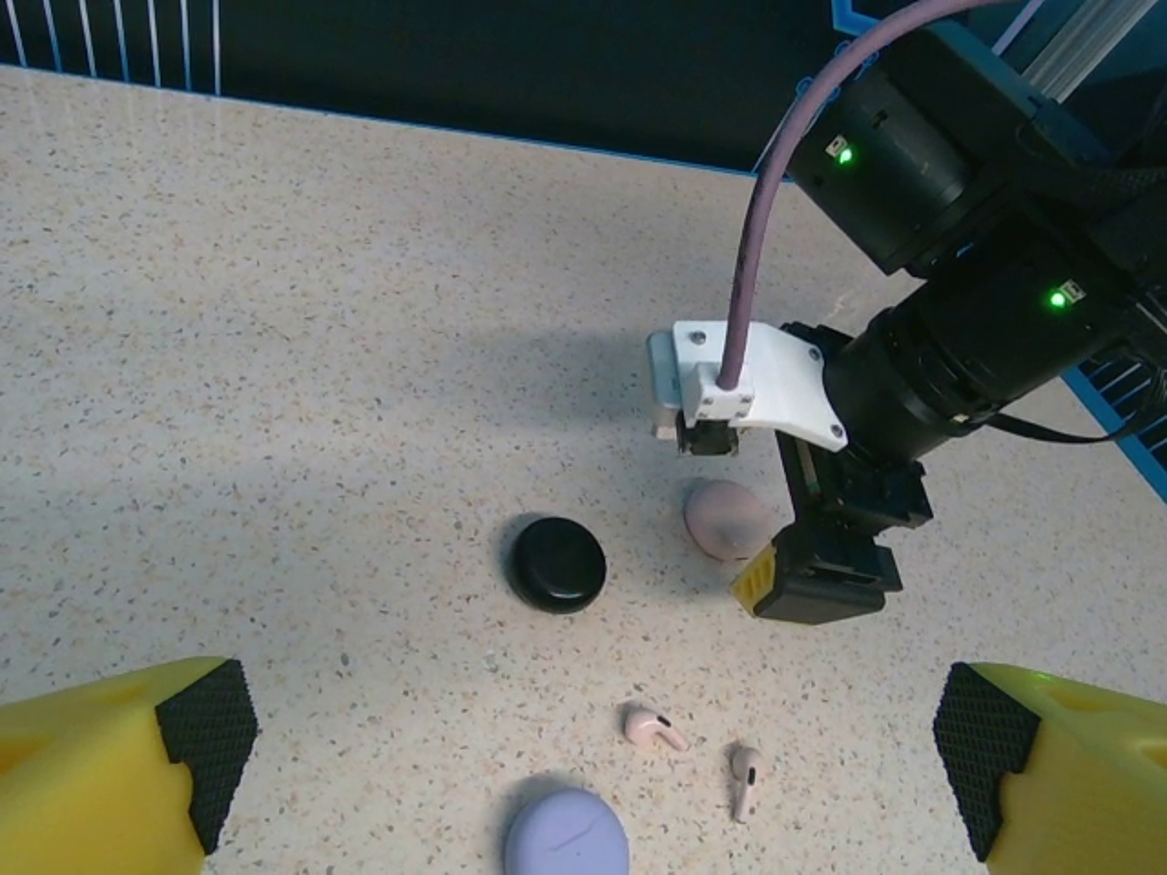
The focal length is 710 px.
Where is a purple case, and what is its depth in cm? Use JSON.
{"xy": [566, 839], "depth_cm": 27.2}
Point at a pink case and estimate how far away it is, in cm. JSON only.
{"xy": [728, 514], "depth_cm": 42.7}
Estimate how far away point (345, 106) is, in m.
0.55
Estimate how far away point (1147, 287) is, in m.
0.21
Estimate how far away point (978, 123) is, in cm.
22.6
